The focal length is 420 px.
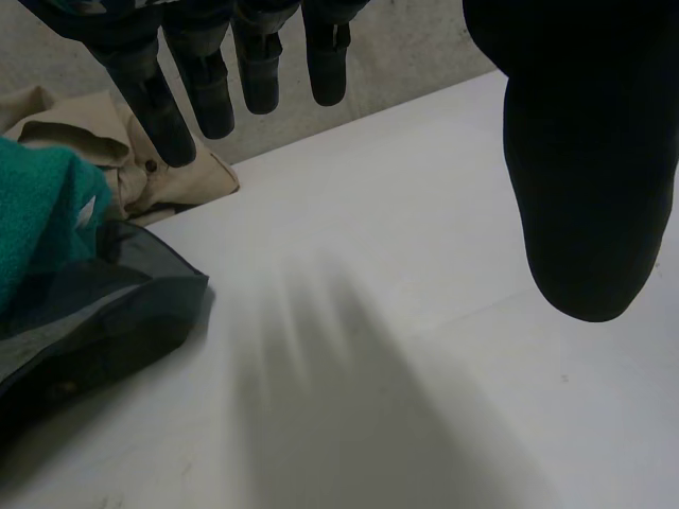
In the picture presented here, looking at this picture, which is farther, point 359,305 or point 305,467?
point 359,305

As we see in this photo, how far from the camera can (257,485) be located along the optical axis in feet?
0.592

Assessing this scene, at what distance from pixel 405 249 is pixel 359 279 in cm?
4.3

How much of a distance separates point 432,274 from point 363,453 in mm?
128

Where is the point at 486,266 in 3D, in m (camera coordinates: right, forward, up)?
(0.092, 0.262, -0.005)

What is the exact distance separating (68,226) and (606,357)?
1.124ft

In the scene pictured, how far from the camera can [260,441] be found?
0.654ft

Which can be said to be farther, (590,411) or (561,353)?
(561,353)

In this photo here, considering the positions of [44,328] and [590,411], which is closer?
[590,411]

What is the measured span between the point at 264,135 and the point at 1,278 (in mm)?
511

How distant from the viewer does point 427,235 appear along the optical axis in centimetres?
31.2

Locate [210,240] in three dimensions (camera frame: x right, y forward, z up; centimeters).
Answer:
(-13.3, 42.7, 1.8)

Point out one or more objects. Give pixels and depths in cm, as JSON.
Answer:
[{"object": "dark bag", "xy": [94, 317], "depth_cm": 21.0}]

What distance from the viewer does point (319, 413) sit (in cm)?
20.4

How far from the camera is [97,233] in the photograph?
1.215 ft

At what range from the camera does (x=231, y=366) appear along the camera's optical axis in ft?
0.826

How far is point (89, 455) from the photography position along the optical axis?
22.3cm

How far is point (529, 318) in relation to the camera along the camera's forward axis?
0.216 meters
